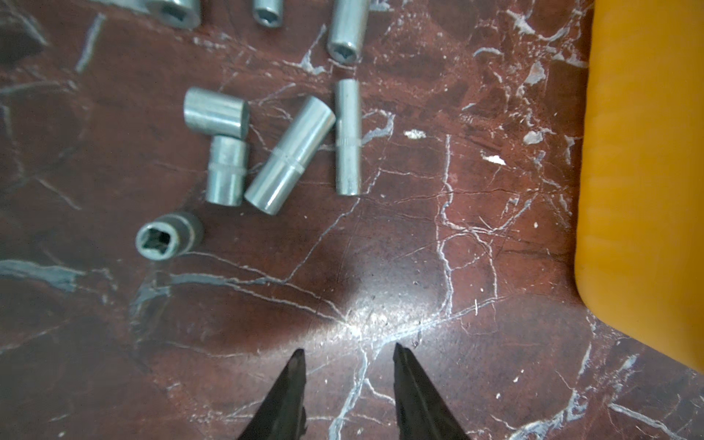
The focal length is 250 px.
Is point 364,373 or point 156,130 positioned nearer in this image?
point 156,130

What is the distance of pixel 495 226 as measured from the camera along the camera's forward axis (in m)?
0.141

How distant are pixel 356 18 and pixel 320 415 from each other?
0.574 ft

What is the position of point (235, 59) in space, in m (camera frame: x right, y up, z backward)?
(-0.048, 0.062, -0.102)

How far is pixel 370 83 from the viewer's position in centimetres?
11.6

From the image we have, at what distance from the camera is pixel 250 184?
0.328ft

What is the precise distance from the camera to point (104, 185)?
0.097 meters

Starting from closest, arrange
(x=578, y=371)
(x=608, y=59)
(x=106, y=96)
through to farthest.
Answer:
1. (x=106, y=96)
2. (x=608, y=59)
3. (x=578, y=371)

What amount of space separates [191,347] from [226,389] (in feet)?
0.085

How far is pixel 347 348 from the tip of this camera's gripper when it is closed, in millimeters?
35

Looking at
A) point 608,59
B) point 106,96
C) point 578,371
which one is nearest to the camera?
point 106,96

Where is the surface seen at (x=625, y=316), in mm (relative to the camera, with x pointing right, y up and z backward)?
(144, -48, -129)

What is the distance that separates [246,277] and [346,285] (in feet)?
0.156

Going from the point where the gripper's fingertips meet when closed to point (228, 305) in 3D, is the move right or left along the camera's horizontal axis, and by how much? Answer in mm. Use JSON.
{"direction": "left", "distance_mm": 56}

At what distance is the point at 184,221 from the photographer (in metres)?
0.093

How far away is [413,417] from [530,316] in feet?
0.412

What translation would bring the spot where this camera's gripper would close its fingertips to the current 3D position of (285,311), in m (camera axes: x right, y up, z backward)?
(-0.032, 0.009, -0.023)

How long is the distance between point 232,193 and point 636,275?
0.617 ft

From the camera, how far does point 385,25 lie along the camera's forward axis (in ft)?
0.376

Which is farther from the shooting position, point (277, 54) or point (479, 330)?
point (479, 330)

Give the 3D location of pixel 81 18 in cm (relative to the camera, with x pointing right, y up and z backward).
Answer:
(-9.9, 6.9, -9.0)

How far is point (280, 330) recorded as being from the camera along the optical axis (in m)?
0.119

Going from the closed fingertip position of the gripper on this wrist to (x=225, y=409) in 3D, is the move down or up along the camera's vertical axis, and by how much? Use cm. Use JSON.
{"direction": "down", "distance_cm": 3.4}

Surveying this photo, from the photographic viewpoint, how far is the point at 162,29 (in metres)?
0.096

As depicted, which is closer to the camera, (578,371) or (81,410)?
(81,410)

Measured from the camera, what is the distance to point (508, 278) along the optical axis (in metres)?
0.147

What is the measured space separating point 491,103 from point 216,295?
0.164 meters
